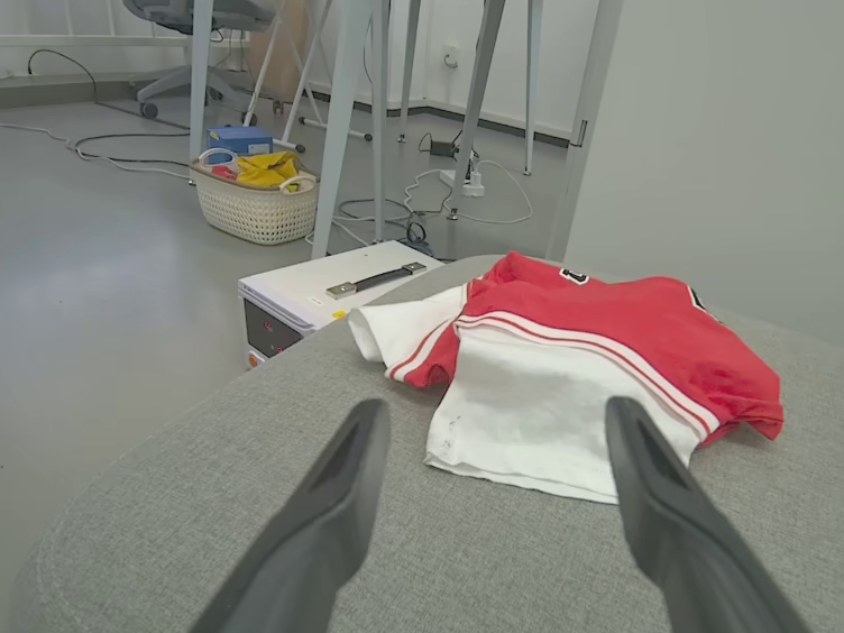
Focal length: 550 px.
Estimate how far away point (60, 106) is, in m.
2.330
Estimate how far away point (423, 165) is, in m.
2.283
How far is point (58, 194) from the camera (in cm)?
156.4
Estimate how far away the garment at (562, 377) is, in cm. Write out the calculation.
Real size ≈ 25.3 cm
Opposite edges: (359, 344), (783, 414)
Apparent size = √((783 − 359)² + (414 − 344)²) = 430 px
Depth = focal length × real size ÷ apparent size = 550 × 25.3 ÷ 430 = 32.4 cm
